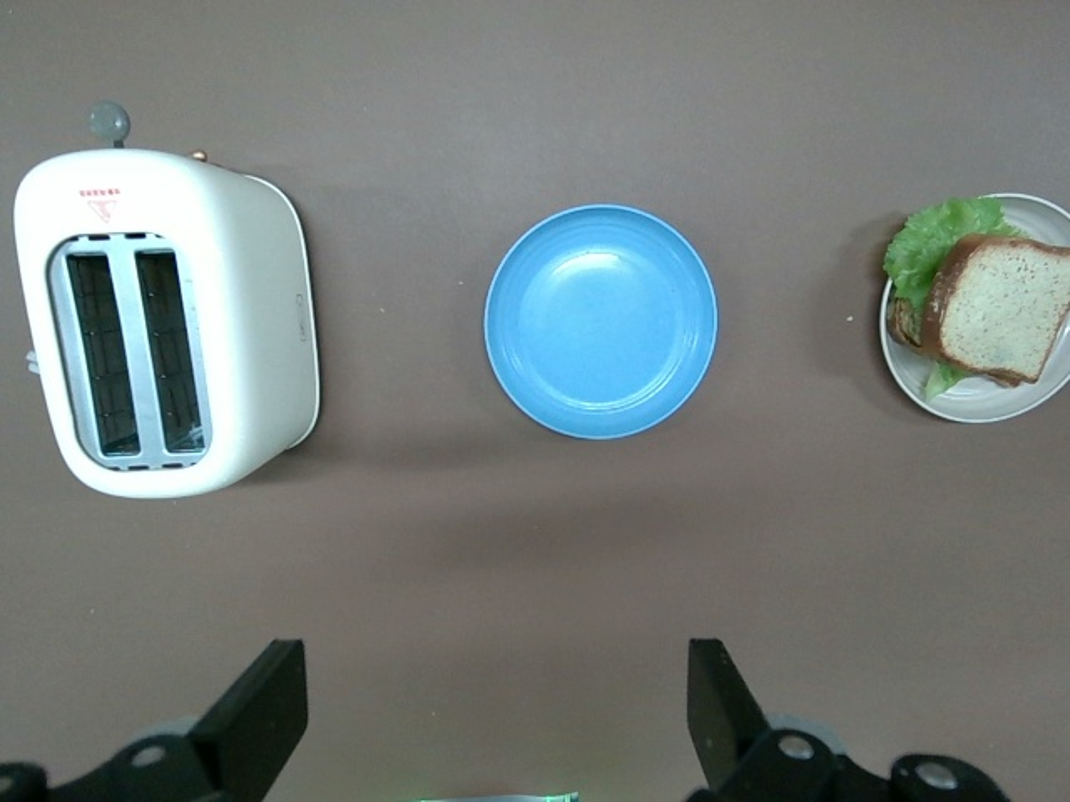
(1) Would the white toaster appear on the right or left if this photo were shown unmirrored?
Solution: left
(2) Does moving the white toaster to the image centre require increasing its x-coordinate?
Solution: yes
